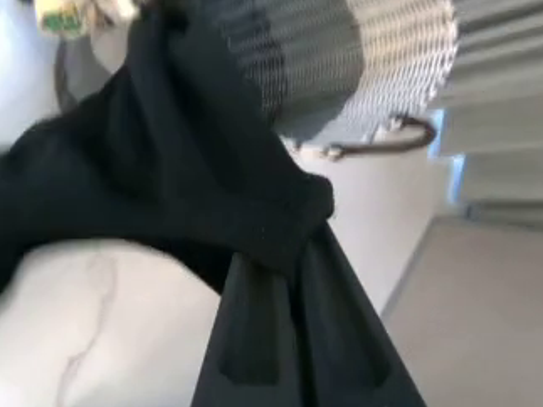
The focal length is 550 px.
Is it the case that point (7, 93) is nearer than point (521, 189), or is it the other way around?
point (7, 93)

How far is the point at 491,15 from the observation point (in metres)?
1.186

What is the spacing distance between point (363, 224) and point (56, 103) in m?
0.808

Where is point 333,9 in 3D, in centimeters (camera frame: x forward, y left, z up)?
(88.5, -9.6, 30.7)

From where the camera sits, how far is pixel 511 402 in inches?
45.25

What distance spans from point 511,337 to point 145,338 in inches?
32.57

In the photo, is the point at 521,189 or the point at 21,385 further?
the point at 521,189

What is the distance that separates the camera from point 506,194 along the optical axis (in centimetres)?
154.4

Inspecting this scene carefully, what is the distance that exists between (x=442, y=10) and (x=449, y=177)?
0.885 meters

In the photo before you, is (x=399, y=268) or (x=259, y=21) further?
(x=399, y=268)

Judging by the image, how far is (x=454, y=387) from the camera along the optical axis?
4.020 ft

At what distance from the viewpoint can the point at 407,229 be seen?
1516mm

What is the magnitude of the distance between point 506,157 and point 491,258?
274mm

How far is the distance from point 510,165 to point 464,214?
215 millimetres

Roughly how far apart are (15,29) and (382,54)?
0.571 m

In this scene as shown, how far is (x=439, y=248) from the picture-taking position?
1510 mm

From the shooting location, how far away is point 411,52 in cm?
85.7

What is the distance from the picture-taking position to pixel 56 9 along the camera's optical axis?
50.5 cm

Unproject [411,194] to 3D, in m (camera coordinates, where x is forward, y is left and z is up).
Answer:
(1.517, -0.378, 0.023)

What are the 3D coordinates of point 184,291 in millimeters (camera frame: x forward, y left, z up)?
(1028, 169, -170)

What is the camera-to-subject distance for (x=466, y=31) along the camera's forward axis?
1240mm
